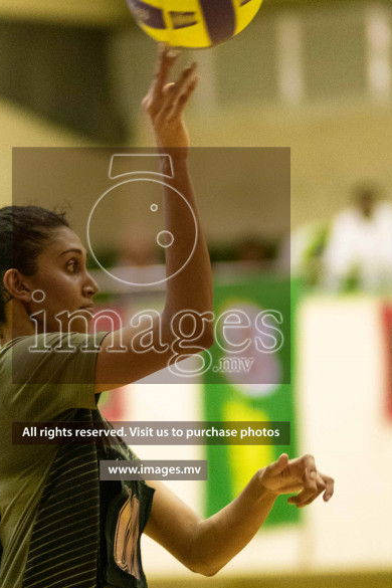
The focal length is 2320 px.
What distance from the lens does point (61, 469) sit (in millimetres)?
3738

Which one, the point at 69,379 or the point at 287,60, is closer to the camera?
the point at 69,379

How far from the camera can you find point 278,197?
1790cm

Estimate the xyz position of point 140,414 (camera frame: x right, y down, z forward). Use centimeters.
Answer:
(-29, 63, 1214)

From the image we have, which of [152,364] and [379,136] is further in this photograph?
[379,136]

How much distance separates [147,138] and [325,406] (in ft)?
24.5

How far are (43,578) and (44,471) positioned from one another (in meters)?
0.19

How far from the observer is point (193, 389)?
1185 cm

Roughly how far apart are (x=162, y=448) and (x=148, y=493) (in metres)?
0.38

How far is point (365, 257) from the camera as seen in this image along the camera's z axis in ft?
42.4

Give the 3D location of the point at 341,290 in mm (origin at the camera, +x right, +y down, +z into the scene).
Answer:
(758, -16, 12142)

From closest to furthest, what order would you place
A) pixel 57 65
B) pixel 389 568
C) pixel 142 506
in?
pixel 142 506
pixel 389 568
pixel 57 65

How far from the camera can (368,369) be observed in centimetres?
1195

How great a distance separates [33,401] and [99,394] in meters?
0.10

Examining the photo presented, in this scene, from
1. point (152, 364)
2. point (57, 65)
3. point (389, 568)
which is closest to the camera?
point (152, 364)

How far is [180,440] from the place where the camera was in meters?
4.54

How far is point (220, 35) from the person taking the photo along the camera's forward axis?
5030mm

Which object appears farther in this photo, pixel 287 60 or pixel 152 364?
pixel 287 60

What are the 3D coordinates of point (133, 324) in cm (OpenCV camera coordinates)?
(-10, 5, 355)

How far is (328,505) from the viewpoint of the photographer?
12.0 metres

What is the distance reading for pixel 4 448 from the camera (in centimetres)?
378

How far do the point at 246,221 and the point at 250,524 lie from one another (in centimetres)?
1460

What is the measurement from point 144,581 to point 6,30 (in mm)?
11242
